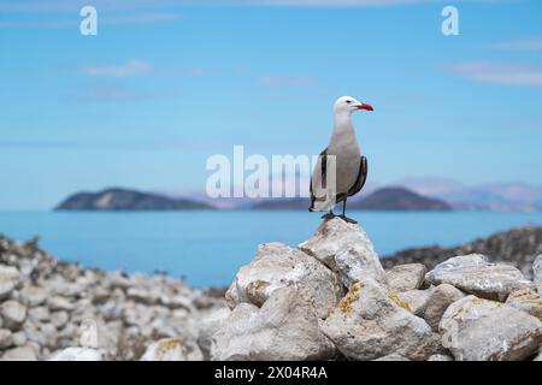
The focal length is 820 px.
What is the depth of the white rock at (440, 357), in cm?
584.4
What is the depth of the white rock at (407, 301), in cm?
650.0
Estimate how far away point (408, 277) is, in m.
7.020
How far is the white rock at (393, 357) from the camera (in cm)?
573.0
